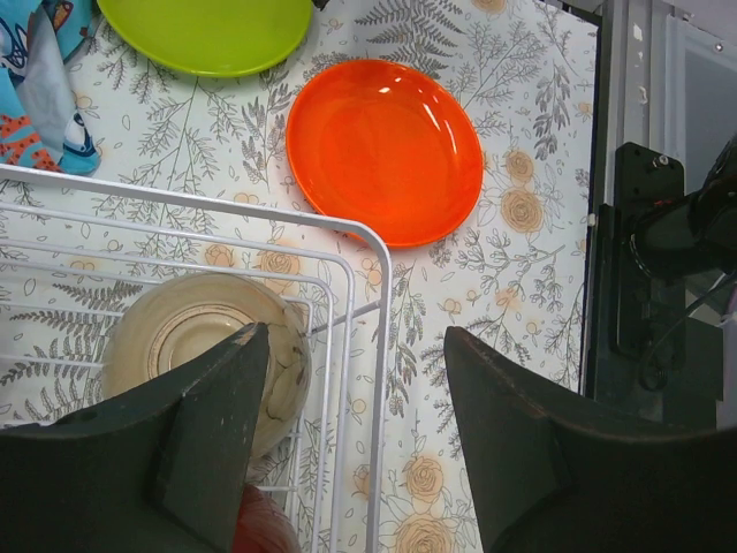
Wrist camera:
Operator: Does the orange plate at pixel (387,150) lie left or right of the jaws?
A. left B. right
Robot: B
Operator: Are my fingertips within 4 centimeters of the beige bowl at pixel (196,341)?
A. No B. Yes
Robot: A
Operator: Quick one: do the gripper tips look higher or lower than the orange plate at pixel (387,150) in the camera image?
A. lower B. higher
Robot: A
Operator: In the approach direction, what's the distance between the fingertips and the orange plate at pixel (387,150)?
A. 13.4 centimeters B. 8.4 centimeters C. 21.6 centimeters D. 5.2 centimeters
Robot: C
